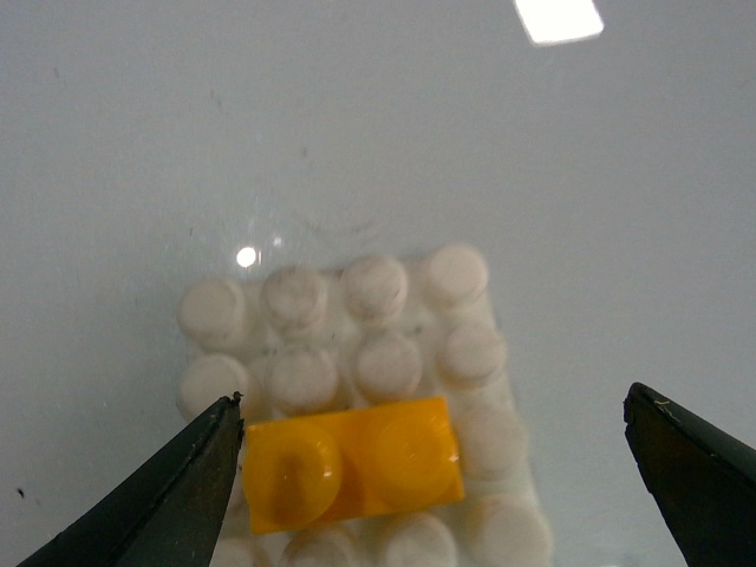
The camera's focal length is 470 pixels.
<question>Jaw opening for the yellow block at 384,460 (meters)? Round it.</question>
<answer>0.03 meters</answer>
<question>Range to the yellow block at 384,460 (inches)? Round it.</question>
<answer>5 inches</answer>
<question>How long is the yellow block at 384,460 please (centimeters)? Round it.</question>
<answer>6 centimeters</answer>
